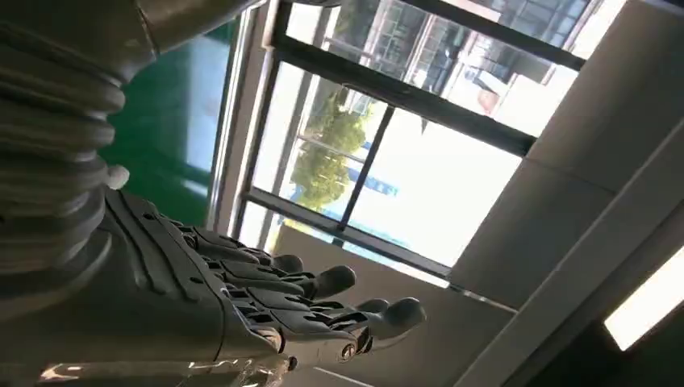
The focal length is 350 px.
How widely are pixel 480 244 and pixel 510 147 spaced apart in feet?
3.008

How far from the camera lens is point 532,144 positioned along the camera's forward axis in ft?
9.148

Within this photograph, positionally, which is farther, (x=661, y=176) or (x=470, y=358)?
(x=470, y=358)

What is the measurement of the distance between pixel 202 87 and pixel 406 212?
2.776 meters

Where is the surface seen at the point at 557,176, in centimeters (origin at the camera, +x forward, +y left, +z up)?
(284.2, -175.5, 16.0)

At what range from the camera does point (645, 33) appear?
2346 mm

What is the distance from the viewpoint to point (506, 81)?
2.770m

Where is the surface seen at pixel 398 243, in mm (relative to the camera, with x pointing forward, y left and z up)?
(3543, -553, -480)

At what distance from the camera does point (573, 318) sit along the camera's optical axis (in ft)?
10.257

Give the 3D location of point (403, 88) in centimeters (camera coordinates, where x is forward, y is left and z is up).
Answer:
(294.3, -50.8, 90.7)

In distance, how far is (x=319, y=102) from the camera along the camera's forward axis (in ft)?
10.399

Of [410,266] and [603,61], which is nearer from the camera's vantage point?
[603,61]

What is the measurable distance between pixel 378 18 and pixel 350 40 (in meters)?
0.281

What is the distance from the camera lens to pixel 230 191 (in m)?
3.156

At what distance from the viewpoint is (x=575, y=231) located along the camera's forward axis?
2988 mm

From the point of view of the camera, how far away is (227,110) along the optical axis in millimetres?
973

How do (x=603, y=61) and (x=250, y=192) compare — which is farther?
(x=250, y=192)

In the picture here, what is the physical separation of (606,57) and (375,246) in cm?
237.3

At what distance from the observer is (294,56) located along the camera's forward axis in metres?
2.995

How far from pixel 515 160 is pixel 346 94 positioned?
1571 millimetres

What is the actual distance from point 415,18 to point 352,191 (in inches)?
62.74
